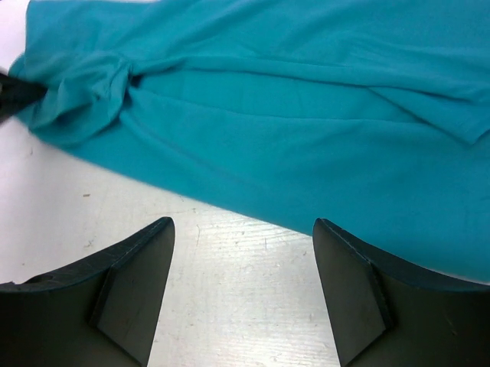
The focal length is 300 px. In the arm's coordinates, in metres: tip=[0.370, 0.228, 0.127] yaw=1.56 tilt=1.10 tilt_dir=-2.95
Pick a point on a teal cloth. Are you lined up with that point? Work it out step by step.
Teal cloth: at (268, 115)
Spot straight below the gripper: (292, 229)
Error right in the image ≈ -0.020 m
Error up in the image ≈ 0.110 m
Image right, in the arm's axes = (cos(yaw), sin(yaw)) = (cos(1.56), sin(1.56)) = (0.011, 1.000)
Image up, in the arm's axes = (-sin(yaw), cos(yaw)) = (-1.000, 0.011)
Move = error right × image right + error up × image up = -0.020 × (0.011, 1.000) + 0.110 × (-1.000, 0.011) = (-0.110, -0.019) m
New position = tip + move = (0.370, 0.228) + (-0.110, -0.019) = (0.260, 0.209) m
Length of the move = √((-0.110)² + (-0.019)²) = 0.112 m
Lined up (within 0.02 m)? 0.112 ≥ 0.02, so no
